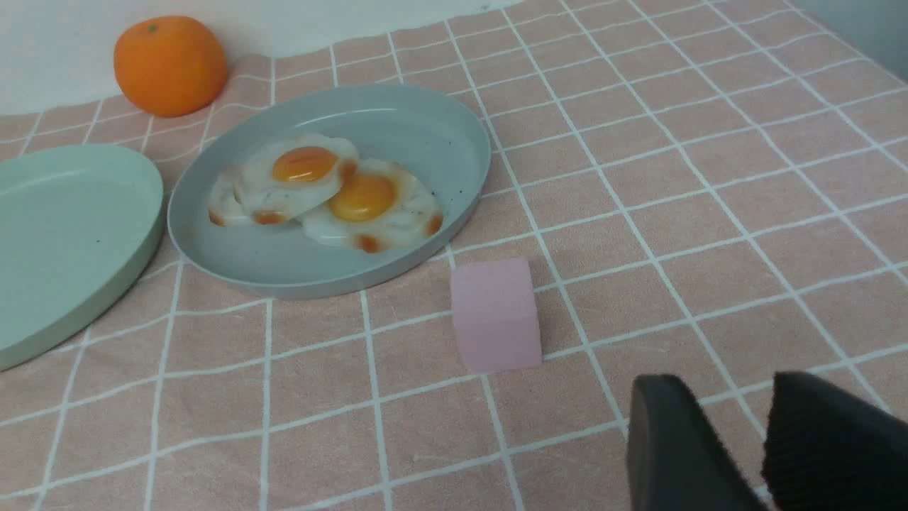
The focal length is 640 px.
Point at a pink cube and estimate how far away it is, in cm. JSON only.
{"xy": [496, 313], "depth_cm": 26.5}
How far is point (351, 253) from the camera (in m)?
0.343
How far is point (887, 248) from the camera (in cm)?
30.3
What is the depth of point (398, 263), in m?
0.322
